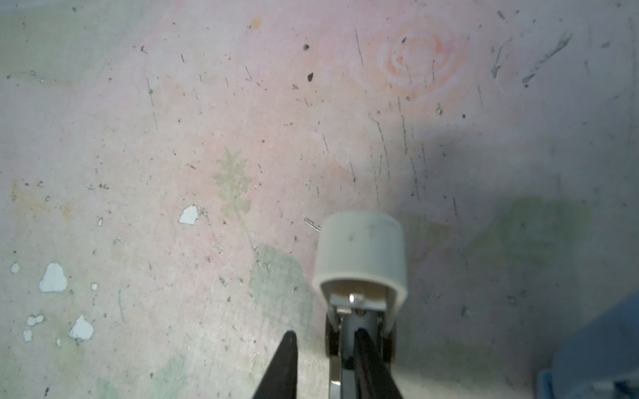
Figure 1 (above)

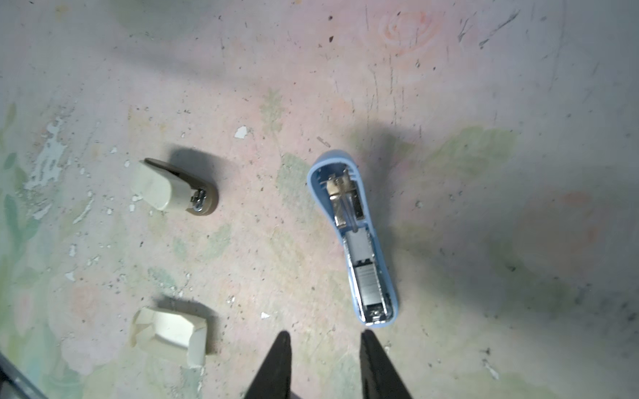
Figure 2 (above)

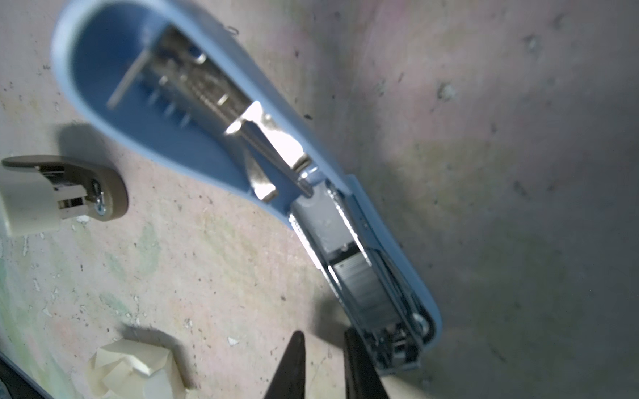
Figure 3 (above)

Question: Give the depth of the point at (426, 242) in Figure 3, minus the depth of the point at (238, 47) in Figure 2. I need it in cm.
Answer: -13.2 cm.

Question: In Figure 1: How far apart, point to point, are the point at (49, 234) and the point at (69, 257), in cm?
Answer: 2.1 cm.

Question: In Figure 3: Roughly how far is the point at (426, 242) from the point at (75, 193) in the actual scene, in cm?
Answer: 16.2 cm.

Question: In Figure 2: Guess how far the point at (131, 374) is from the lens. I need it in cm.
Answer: 22.3 cm.

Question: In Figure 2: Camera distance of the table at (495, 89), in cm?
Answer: 15.0 cm.

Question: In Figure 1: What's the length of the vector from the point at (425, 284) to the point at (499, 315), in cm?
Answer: 3.3 cm.

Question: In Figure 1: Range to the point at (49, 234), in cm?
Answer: 15.4 cm.

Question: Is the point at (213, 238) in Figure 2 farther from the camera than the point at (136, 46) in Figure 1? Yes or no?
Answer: Yes.

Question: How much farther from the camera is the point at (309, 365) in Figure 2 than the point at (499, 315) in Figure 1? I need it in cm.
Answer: 6.8 cm.

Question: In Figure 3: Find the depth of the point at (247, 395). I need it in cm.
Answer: 12.9 cm.

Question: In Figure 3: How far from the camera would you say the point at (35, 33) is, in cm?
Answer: 13.7 cm.

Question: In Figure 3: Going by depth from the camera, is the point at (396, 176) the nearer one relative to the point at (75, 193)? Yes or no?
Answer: Yes.

